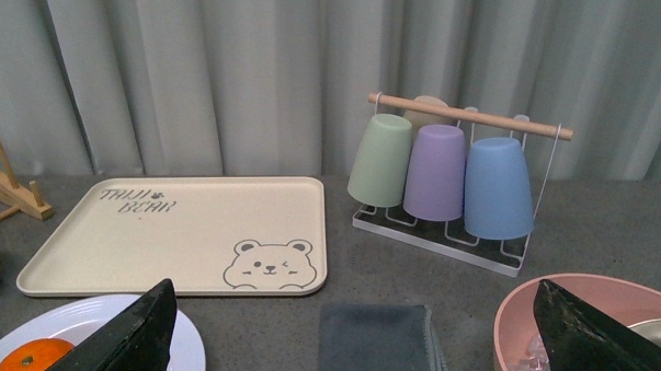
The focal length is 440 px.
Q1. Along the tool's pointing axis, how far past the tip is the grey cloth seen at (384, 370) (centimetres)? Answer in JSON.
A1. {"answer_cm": 20.1}

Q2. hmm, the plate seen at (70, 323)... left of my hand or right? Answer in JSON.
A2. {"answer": "left"}

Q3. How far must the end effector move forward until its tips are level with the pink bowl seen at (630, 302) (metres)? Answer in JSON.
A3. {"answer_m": 0.214}

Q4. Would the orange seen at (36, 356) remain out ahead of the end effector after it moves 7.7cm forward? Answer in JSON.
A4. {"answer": true}

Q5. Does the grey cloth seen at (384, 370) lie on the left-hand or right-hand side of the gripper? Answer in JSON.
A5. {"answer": "right"}

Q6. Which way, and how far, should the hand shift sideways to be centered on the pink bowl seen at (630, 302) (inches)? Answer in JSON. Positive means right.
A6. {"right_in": 11.0}

